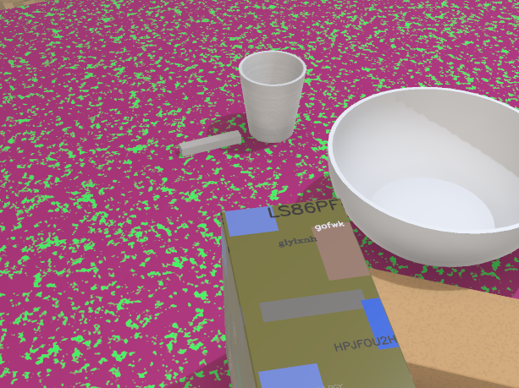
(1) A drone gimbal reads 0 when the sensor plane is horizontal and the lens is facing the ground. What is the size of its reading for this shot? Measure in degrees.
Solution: 49
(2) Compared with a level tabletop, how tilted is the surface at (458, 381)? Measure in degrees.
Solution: 90
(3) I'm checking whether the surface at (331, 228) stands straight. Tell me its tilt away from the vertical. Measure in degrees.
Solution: 90
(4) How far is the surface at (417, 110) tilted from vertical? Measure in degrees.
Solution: 14
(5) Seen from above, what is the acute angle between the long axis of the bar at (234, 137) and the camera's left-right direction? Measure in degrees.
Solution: 22
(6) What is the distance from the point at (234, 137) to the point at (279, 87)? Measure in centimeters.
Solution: 8.1
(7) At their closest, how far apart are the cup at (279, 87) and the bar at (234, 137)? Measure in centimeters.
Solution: 1.3
